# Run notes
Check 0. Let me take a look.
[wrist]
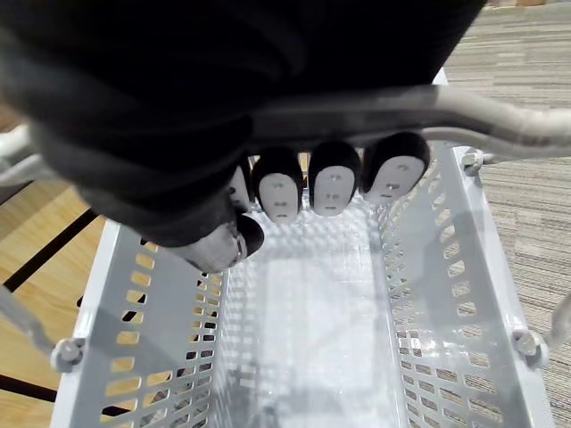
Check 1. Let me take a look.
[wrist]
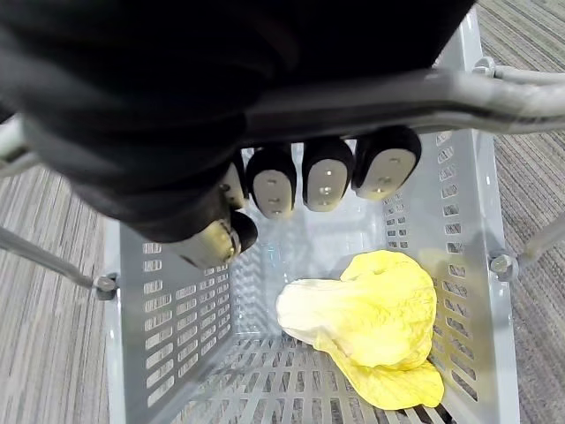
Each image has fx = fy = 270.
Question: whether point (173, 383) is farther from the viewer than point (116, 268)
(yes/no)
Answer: yes

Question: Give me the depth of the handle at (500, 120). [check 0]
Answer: About 6.3 centimetres.

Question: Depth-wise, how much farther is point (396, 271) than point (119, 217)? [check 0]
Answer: That's about 22.7 centimetres.

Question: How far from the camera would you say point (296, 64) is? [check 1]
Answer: Estimated at 5.8 centimetres.

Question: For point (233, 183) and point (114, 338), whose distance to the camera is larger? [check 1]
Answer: Point (114, 338) is deeper.

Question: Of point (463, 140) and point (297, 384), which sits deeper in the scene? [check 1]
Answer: Point (297, 384) is deeper.

